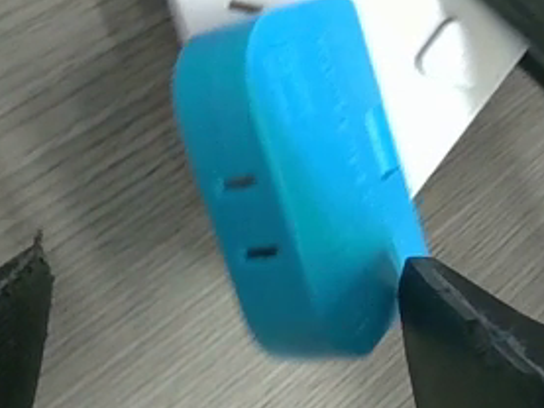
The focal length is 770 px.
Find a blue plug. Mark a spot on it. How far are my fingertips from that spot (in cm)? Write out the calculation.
Where the fingertips would meet: at (231, 271), depth ≈ 14.9 cm
Blue plug: at (283, 128), depth ≈ 13.3 cm
Ahead = object depth - fingertip depth = 13.3 - 14.9 = -1.6 cm
Right of the fingertips ≈ 0.9 cm
Down from the fingertips ≈ -2.7 cm
Straight-line distance = sqrt(ahead^2 + right^2 + down^2) = sqrt((-1.6)^2 + 0.9^2 + (-2.7)^2) = 3.3 cm
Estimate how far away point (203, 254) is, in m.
0.203
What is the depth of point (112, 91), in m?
0.193
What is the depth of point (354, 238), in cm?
14.2
